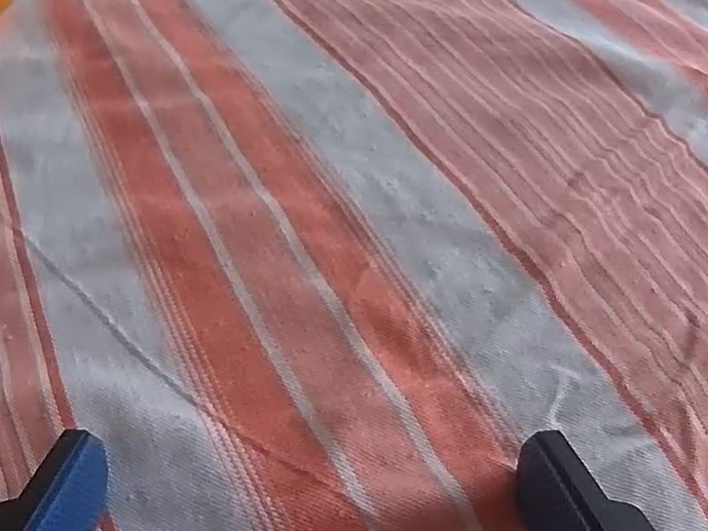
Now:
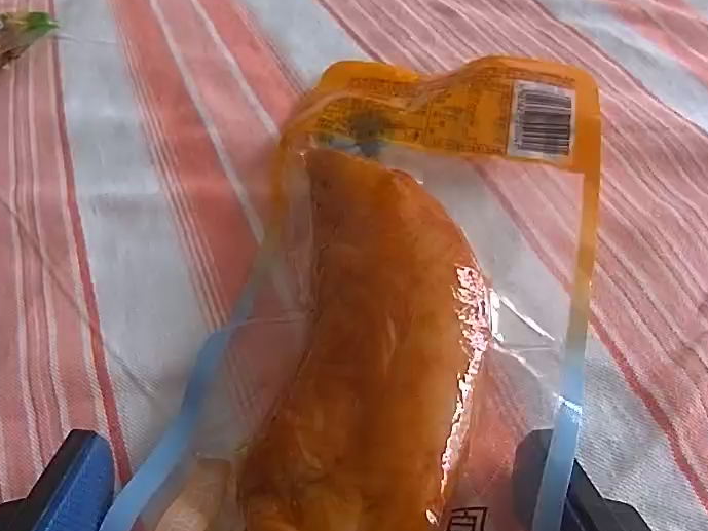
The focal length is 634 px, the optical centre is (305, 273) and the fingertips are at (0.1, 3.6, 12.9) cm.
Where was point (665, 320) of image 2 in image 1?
[535, 192]
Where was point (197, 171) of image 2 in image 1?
[106, 94]
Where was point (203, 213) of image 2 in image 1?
[112, 127]
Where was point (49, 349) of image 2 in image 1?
out of view
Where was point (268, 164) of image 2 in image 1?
[169, 84]
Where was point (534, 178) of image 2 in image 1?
[410, 81]
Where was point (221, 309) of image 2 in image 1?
[130, 205]
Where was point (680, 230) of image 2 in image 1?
[549, 120]
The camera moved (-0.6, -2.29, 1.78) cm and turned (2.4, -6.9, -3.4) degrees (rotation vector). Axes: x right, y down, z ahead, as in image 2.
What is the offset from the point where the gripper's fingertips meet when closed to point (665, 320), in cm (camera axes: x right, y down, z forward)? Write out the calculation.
Match in image 1: (535, 192)
Lens distortion: too large to triangulate
Estimated depth ≈ 13.8 cm
Right of the camera ≈ 8.9 cm
Down from the camera ≈ 1.2 cm
From the fingertips = (right, down, depth) − fingertips = (8.9, 1.2, 13.8) − (0.1, 3.6, 12.9) = (8.8, -2.4, 0.9) cm
If I closed now, would that point be between the fingertips? no
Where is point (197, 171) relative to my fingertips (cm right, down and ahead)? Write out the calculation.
Match in image 1: (106, 94)
Lens distortion: too large to triangulate
Estimated depth ≈ 18.5 cm
Right of the camera = (x − centre x) × depth / focal length = (197 − 305) × 18.5 / 634 = -3.2 cm
Down from the camera = (y − centre y) × depth / focal length = (171 − 273) × 18.5 / 634 = -3.0 cm
From the fingertips = (right, down, depth) − fingertips = (-3.2, -3.0, 18.5) − (0.1, 3.6, 12.9) = (-3.3, -6.6, 5.6) cm
If I closed now, would that point be between the fingertips? no
